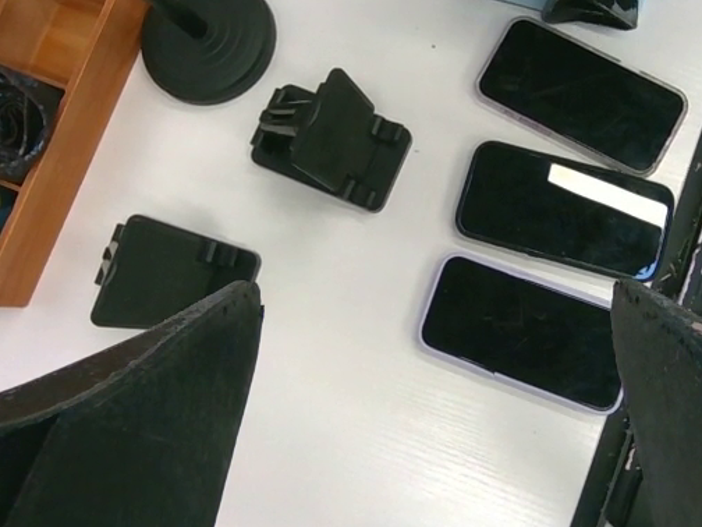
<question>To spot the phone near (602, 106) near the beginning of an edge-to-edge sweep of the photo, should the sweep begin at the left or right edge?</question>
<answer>right</answer>
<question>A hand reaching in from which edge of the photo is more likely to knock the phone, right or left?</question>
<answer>right</answer>
